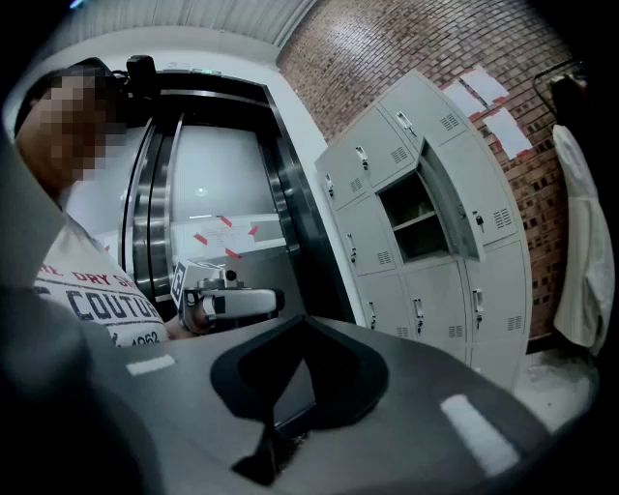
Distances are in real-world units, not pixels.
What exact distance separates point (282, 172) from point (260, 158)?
28.0 centimetres

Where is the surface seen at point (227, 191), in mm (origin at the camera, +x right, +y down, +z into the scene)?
(-545, -356, 864)

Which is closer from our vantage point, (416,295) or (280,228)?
(416,295)

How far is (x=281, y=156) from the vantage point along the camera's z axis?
1032mm

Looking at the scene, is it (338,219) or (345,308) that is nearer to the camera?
(345,308)

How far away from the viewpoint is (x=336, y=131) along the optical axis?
1.323 m

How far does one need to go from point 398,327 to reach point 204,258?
1.145m

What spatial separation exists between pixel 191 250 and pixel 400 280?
3.643 feet

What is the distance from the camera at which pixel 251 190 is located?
3.170 feet

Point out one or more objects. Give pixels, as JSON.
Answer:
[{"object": "door", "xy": [446, 199]}]

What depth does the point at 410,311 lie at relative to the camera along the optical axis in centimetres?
65.2

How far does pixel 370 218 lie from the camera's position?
78.1 cm

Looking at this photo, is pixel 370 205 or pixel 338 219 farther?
pixel 338 219

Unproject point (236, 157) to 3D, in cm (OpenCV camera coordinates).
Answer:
(-57.9, -69.9, 98.0)

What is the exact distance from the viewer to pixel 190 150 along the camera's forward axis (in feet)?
2.570

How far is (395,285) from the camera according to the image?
71.3 centimetres

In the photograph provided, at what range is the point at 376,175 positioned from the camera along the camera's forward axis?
27.91 inches

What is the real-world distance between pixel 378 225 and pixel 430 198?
29.7 cm
